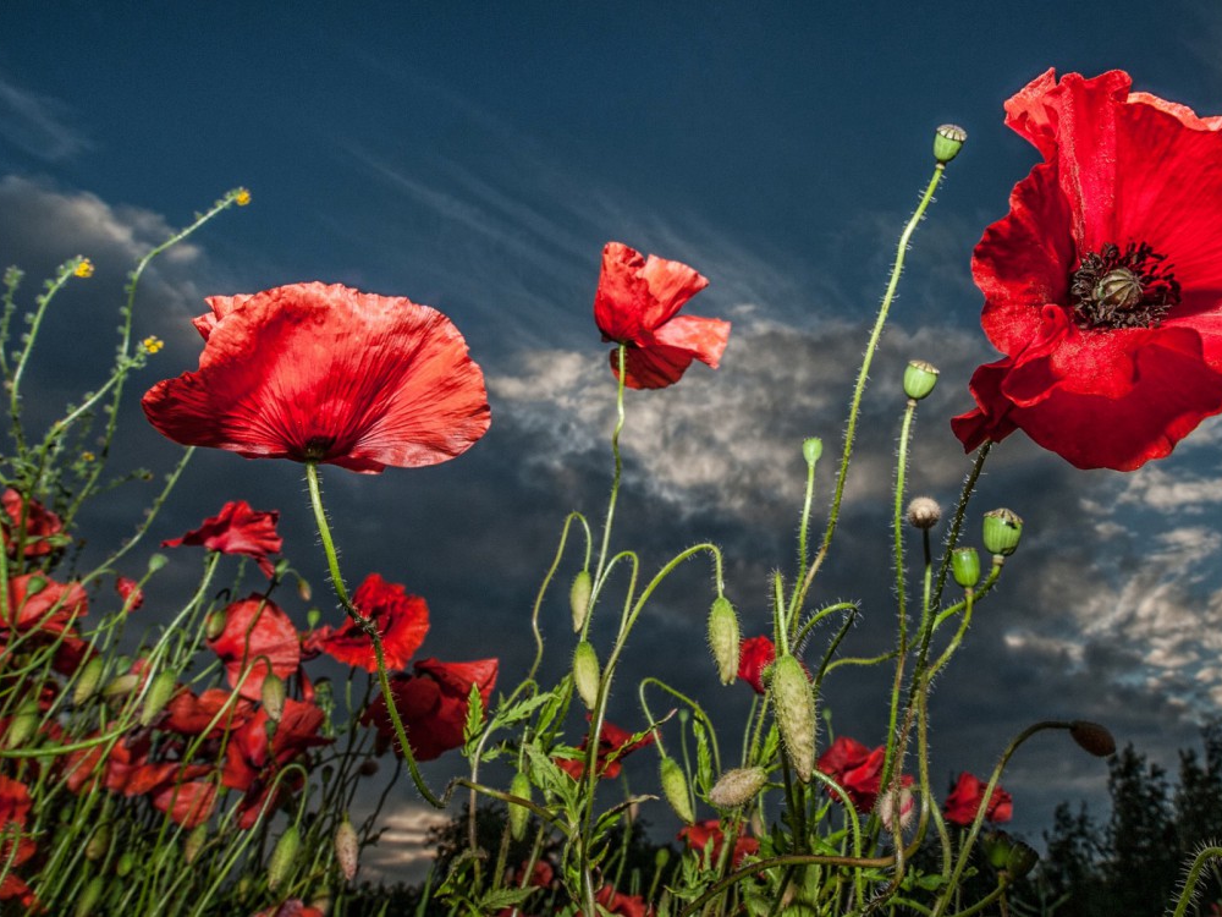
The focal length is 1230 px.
From the lens, the spot at (x=268, y=422) is about 0.203 m away.
The camera is separated from the dark poppy center @ (x=1123, y=287) by 0.201 m.
The distance from the camera to the red poppy flower @ (x=1157, y=273) comes out to 0.207 m.
The Euclidean distance from the dark poppy center @ (x=1123, y=287) to the red poppy flower @ (x=1157, y=273) measures 0.011 m.
The depth of the spot at (x=1205, y=362) is 0.184 m.
